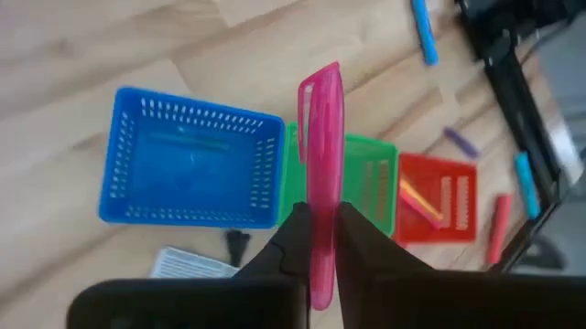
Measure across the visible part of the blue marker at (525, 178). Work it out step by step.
Real span ~ 12.7 cm
Edge pixels: (519, 153), (534, 217)
Span in the image = sqrt((534 - 519)**2 + (217 - 153)**2) = 66 px
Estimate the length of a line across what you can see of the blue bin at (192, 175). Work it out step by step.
Real span ~ 15.4 cm
Edge pixels: (107, 152), (280, 177)
Span in the image = sqrt((280 - 107)**2 + (177 - 152)**2) = 175 px
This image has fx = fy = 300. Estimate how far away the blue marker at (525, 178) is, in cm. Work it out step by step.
Distance = focal length * real span / span in the image = 300 * 12.7 / 66 = 57.7 cm
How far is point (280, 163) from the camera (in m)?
0.303
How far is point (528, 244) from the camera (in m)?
0.533
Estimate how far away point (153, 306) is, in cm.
3.5
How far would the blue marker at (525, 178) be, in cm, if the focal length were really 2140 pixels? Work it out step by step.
Distance = focal length * real span / span in the image = 2140 * 12.7 / 66 = 411.8 cm
